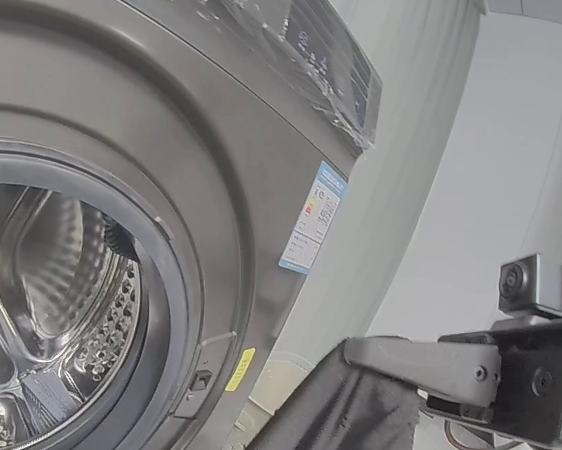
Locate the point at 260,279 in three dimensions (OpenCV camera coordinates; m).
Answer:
(-0.019, 0.052, 0.343)

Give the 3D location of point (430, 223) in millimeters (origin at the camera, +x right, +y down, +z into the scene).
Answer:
(1033, -38, 2489)

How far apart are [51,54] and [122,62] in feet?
0.133

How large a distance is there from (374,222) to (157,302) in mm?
1745

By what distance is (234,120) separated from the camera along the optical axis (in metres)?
0.258

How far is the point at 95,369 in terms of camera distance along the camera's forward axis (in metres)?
0.478

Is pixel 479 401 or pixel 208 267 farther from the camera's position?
pixel 208 267

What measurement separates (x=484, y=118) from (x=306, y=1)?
8.859 ft

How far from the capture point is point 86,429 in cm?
29.5

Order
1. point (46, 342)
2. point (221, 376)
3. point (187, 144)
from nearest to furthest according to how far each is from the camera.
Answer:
1. point (187, 144)
2. point (221, 376)
3. point (46, 342)

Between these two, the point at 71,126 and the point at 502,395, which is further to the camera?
the point at 71,126

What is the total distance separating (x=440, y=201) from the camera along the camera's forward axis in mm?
2493

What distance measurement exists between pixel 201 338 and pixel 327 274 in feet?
4.671

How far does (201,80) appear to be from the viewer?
0.227 m

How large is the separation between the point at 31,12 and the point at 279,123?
194mm

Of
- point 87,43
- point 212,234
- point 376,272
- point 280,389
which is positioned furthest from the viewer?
point 376,272

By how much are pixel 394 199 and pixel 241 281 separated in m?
1.845

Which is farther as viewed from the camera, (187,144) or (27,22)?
(187,144)

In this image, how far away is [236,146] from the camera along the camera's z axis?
269 mm

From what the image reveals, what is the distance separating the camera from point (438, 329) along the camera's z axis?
7.517 feet

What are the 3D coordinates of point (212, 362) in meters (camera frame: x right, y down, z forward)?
(-0.066, 0.136, 0.333)

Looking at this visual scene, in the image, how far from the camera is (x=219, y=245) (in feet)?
0.967

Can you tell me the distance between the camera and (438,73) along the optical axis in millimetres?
2094
